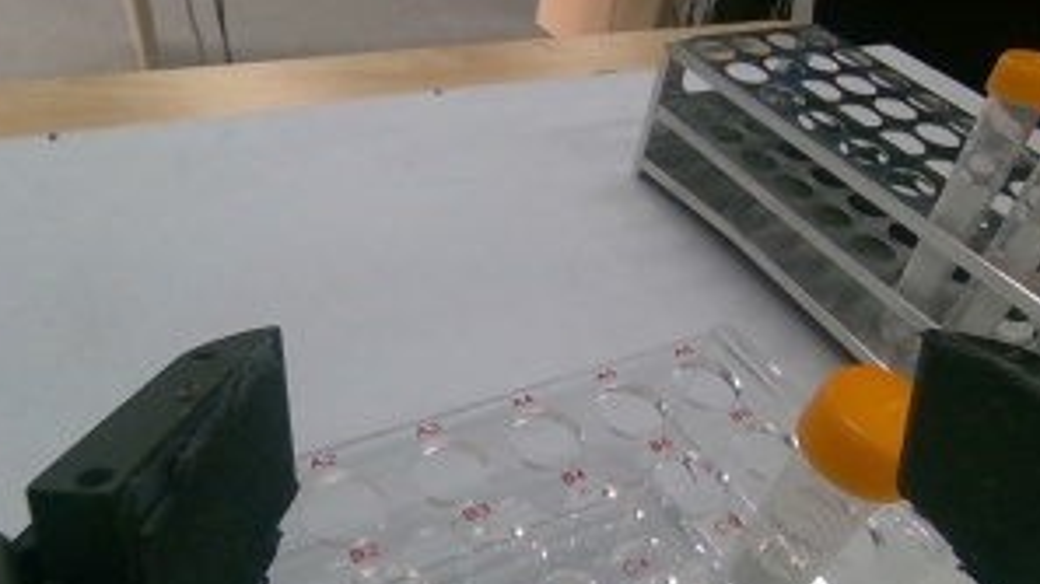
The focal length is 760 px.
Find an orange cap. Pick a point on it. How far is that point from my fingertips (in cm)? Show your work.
Where the fingertips would meet: pixel (586, 370), depth ≈ 11.2 cm
Orange cap: pixel (849, 424), depth ≈ 11.6 cm
Ahead = object depth - fingertip depth = 11.6 - 11.2 = 0.4 cm
Right of the fingertips ≈ 4.1 cm
Down from the fingertips ≈ 0.8 cm
Distance = √(ahead² + right² + down²) = √(0.4² + 4.1² + 0.8²) = 4.2 cm
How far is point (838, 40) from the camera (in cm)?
38.3
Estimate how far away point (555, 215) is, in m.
0.368
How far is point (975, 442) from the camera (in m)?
0.084
